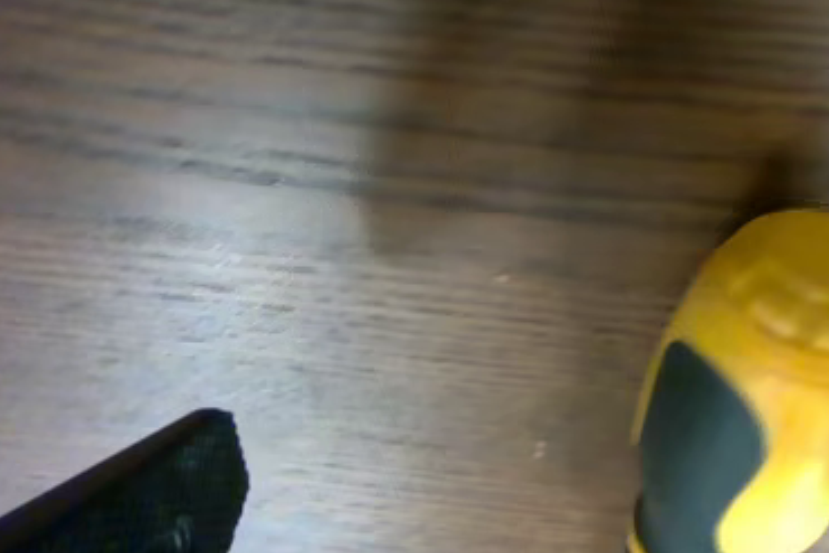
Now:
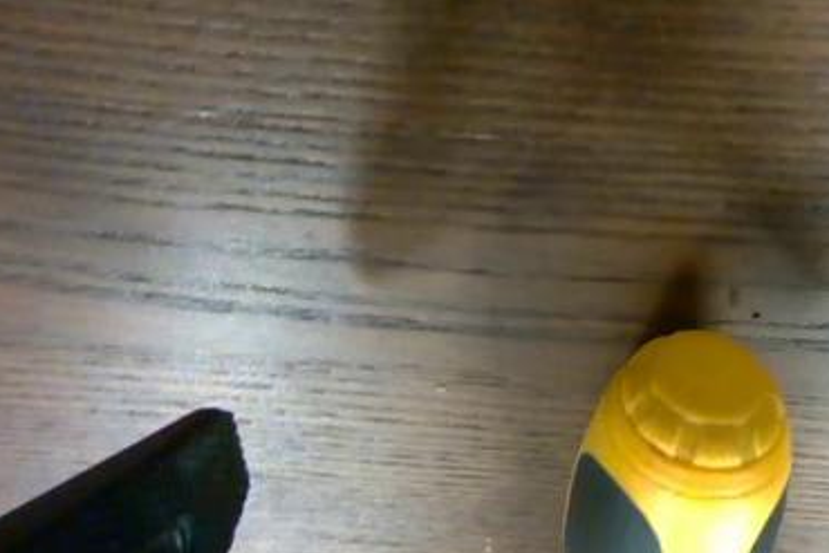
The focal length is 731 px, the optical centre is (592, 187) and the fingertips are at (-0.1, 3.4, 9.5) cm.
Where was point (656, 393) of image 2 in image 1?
[770, 271]
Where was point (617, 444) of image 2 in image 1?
[719, 327]
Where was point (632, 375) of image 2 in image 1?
[738, 253]
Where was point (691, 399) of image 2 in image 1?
[811, 276]
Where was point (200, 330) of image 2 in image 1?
[240, 204]
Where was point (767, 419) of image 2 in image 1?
out of view
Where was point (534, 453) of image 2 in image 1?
[597, 352]
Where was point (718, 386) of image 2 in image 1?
out of view
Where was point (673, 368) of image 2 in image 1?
[788, 244]
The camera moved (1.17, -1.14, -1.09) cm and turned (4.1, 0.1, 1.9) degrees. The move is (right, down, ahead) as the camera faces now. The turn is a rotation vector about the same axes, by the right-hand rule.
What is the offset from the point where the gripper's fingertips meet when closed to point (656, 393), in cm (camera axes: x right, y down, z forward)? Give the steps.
In image 1: (770, 271)
Lens distortion: small
Without the rotation = (770, 271) rotated by (-4.1, -0.1, -1.9) degrees = (774, 318)
Disparity in x = 774 - 656 = 118 px
Pixels from centre = 774 - 592 = 182 px
Depth = (focal length * move right - pixels from centre * move ahead) / disparity = (731 * 1.17 - 182 * (-1.09)) / 118 = (855.27 - (-198.38)) / 118 = 1053.65 / 118 = 8.9 cm
Right of the camera = (x - centre x) * depth / focal length = (656 - 592) * 8.9 / 731 = 0.8 cm
Down from the camera = (y - centre y) * depth / focal length = (393 - 187) * 8.9 / 731 = 2.5 cm
From the fingertips = (right, down, depth) - fingertips = (0.8, 2.5, 8.9) - (-0.1, 3.4, 9.5) = (0.9, -0.9, -0.6) cm
Between the fingers? maybe
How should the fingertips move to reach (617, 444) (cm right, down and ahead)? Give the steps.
In image 1: (719, 327)
Lens distortion: small
Without the rotation = (719, 327) rotated by (-4.1, -0.1, -1.9) degrees = (725, 378)
Disparity in x = 725 - 617 = 108 px
Pixels from centre = 725 - 592 = 133 px
Depth = (focal length * move right - pixels from centre * move ahead) / disparity = (731 * 1.17 - 133 * (-1.09)) / 108 = (855.27 - (-144.97)) / 108 = 1000.24 / 108 = 9.3 cm
Right of the camera = (x - centre x) * depth / focal length = (617 - 592) * 9.3 / 731 = 0.3 cm
Down from the camera = (y - centre y) * depth / focal length = (444 - 187) * 9.3 / 731 = 3.3 cm
From the fingertips = (right, down, depth) - fingertips = (0.3, 3.3, 9.3) - (-0.1, 3.4, 9.5) = (0.4, -0.1, -0.2) cm
Between the fingers? yes
